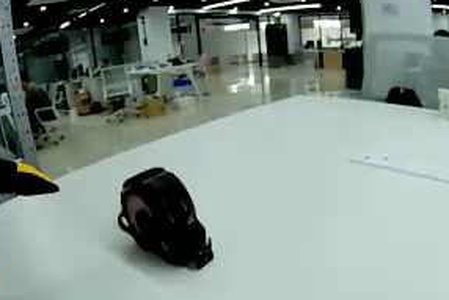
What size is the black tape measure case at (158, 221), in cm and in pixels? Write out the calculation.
Physical span ≈ 9.8 cm
Edge pixels: (138, 173), (177, 264)
Apparent span = √((177 − 138)² + (264 − 173)²) = 99 px
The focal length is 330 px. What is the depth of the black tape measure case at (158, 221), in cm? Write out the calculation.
Distance = focal length × physical span ÷ apparent span = 330 × 9.8 ÷ 99 = 32.7 cm
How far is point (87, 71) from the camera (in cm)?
505.1
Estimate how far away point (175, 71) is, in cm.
482.1
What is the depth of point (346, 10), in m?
4.766
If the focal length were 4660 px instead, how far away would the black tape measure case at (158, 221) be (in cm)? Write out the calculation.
Distance = focal length × physical span ÷ apparent span = 4660 × 9.8 ÷ 99 = 461.3 cm
